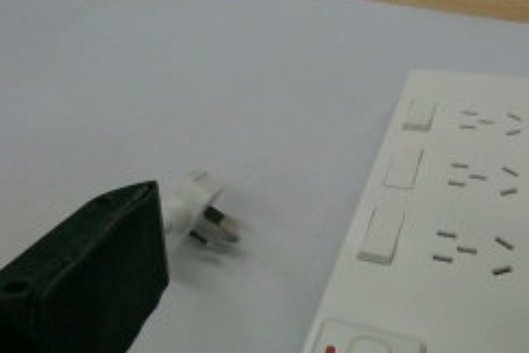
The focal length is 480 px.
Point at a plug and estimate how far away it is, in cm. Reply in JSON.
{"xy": [194, 218], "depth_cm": 21.2}
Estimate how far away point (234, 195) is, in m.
0.27
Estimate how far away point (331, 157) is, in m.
0.28
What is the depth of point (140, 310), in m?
0.08
